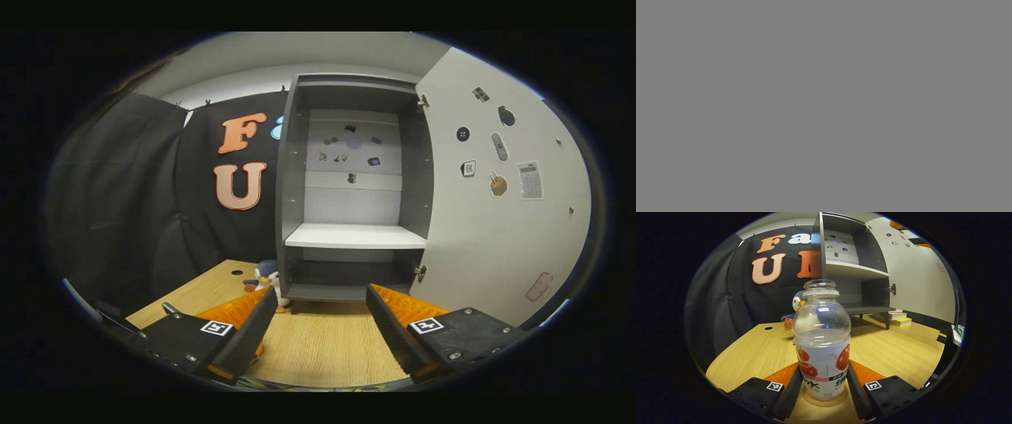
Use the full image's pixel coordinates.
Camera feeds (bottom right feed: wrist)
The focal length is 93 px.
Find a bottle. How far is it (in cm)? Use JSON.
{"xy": [822, 344], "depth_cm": 8.1}
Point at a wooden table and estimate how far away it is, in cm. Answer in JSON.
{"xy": [753, 356], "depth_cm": 23.8}
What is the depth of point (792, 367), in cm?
11.2
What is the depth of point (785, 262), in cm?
57.3
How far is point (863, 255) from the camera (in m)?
0.485
